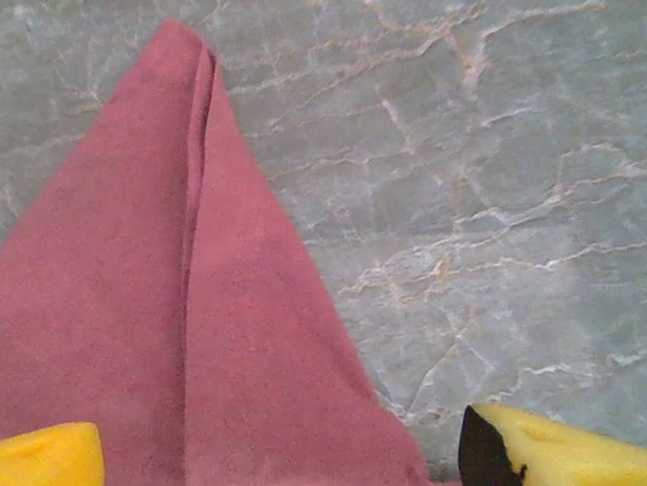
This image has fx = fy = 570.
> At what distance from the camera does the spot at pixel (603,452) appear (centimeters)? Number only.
7.7
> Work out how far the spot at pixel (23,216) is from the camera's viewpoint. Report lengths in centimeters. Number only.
18.2
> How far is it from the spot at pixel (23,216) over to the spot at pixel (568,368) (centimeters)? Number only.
19.7
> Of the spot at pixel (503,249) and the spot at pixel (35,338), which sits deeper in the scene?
spot at pixel (503,249)
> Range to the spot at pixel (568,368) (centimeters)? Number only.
21.0
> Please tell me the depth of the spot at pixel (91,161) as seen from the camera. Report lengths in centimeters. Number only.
18.9
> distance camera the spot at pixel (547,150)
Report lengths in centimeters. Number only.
22.4
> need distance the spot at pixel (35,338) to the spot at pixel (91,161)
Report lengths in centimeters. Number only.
6.2
